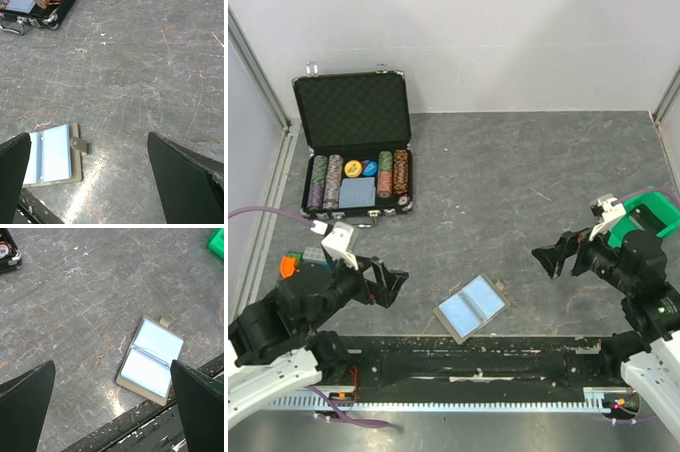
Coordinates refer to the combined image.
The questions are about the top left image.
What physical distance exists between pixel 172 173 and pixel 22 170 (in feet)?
0.300

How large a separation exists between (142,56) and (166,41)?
0.052 m

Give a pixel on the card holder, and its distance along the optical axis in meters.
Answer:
(54,158), 0.344 meters

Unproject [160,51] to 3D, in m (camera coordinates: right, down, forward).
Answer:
(0.089, -0.113, 0.388)

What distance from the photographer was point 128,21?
43.4 centimetres

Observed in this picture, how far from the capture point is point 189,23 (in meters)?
0.393

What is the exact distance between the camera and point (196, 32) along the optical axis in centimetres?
38.2

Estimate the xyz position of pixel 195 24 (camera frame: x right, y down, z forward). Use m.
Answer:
(0.153, -0.162, 0.390)

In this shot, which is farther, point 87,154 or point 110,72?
point 110,72

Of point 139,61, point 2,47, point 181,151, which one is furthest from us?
point 2,47

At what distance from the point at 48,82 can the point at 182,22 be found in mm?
295

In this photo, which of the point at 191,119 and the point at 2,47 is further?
the point at 2,47

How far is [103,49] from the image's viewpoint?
1.394 ft

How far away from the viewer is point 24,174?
12.9 centimetres

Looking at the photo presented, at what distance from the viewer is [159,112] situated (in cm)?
34.6

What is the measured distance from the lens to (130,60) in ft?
1.302

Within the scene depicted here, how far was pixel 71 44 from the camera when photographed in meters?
0.455

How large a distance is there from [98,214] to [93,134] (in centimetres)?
13.1
